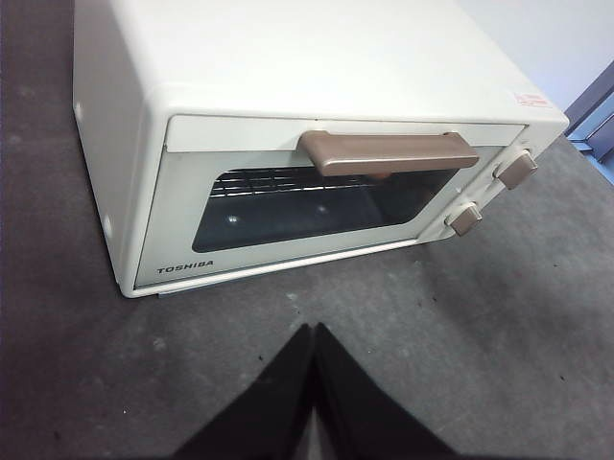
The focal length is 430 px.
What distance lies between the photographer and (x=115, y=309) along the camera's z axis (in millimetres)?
335

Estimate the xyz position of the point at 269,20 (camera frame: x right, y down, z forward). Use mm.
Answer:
(-28, -132, 275)

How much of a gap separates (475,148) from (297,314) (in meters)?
0.21

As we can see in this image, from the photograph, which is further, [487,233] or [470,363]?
[487,233]

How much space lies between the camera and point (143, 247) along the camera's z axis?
274mm

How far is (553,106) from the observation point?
0.39 meters

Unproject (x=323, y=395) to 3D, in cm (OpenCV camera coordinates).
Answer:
(0.2, 3.6, 9.5)

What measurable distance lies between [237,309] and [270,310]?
30mm

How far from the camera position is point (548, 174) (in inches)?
31.44

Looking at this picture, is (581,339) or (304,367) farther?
(581,339)

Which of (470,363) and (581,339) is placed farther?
(581,339)

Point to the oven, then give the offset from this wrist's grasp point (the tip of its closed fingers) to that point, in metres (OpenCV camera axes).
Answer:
(288,87), offset (-0.015, -0.107, 0.113)

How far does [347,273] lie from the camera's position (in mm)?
454

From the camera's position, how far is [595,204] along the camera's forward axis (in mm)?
802

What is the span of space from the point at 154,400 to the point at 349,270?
22.4 cm

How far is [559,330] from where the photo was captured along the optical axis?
1.759 ft

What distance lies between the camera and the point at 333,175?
0.803 feet

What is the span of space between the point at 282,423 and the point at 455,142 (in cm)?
26.3
